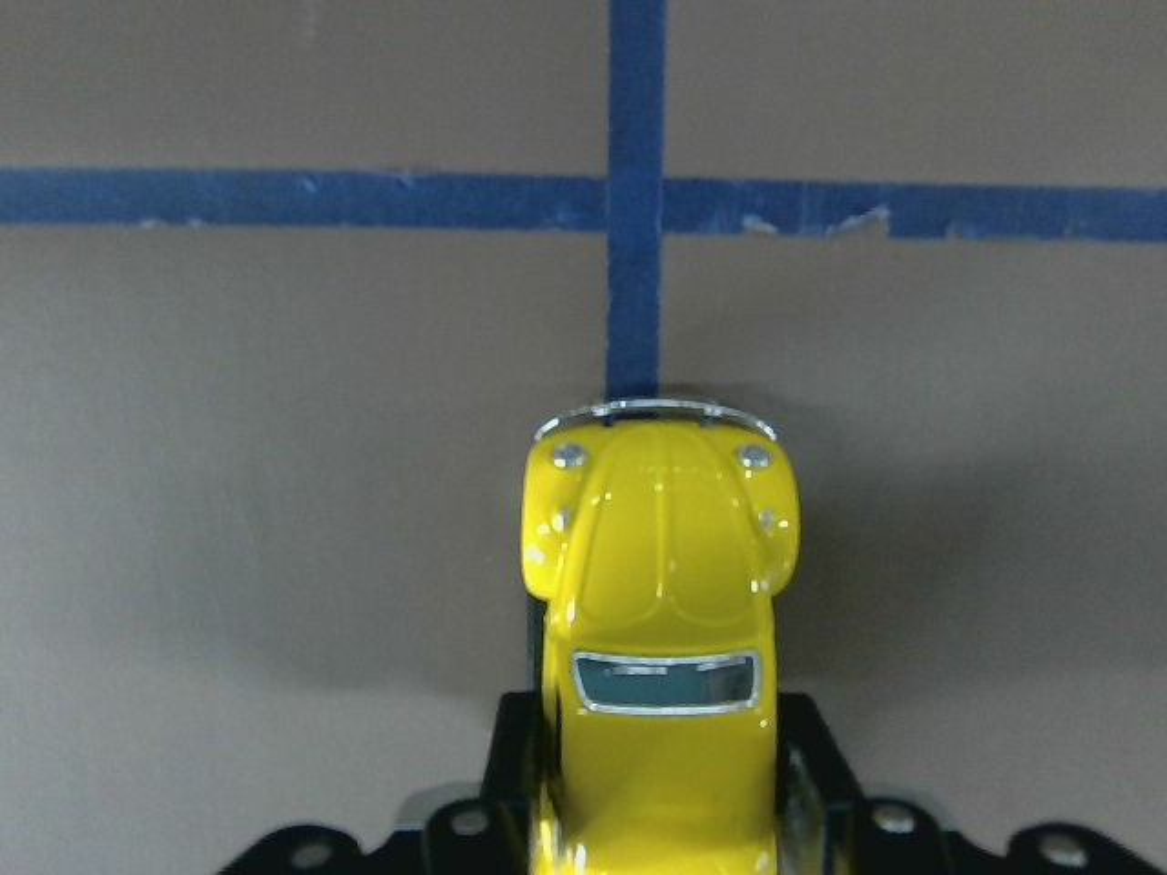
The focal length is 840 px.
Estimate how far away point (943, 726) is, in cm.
17.4
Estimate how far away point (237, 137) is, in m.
0.150
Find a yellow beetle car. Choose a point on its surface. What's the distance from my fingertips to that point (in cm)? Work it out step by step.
Where the fingertips would meet: pixel (653, 743), depth ≈ 16.0 cm
Yellow beetle car: pixel (659, 500), depth ≈ 13.8 cm
Forward = object depth - fingertip depth = 13.8 - 16.0 = -2.2 cm
Right of the fingertips ≈ -0.1 cm
Down from the fingertips ≈ -4.8 cm
Distance = sqrt(forward^2 + right^2 + down^2) = sqrt((-2.2)^2 + (-0.1)^2 + (-4.8)^2) = 5.3 cm
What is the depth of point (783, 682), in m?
0.172
